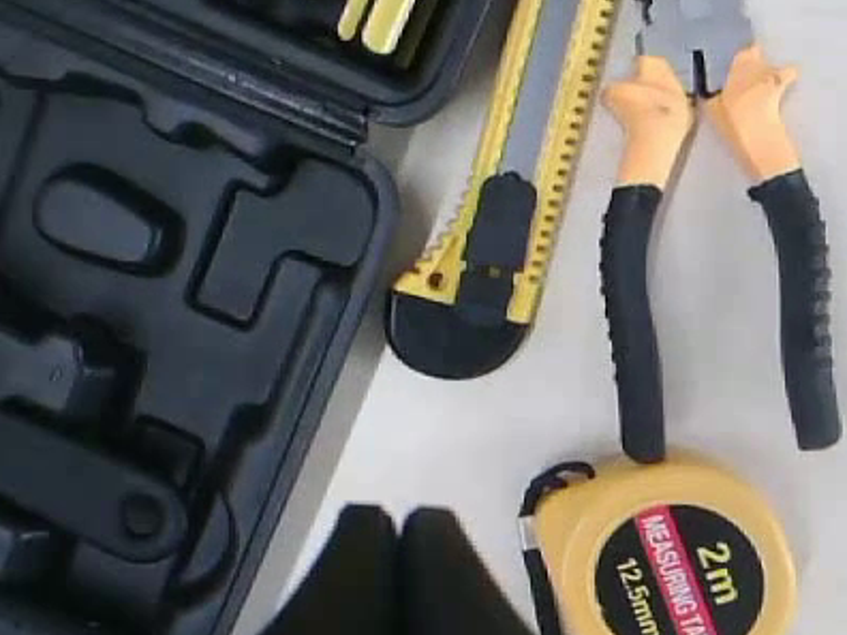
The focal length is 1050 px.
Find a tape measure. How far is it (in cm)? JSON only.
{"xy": [666, 556], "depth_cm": 26.0}
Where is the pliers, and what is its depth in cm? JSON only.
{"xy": [700, 52], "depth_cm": 25.5}
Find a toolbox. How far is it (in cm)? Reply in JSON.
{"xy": [43, 208], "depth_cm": 27.6}
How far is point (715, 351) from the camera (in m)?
0.27
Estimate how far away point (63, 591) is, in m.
0.29
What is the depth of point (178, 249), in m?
0.28
